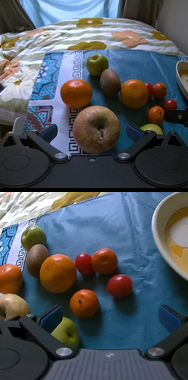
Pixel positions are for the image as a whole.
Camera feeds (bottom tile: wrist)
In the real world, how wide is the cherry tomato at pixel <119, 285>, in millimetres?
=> ~34 millimetres
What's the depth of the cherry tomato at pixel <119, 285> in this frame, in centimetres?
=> ~20.0 centimetres
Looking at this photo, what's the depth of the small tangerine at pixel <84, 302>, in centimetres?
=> ~19.4 centimetres
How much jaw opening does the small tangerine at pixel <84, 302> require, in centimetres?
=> ~3.9 centimetres
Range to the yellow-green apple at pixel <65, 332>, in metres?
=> ~0.171 metres
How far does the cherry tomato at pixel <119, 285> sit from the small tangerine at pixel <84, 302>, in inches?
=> ~2.0 inches
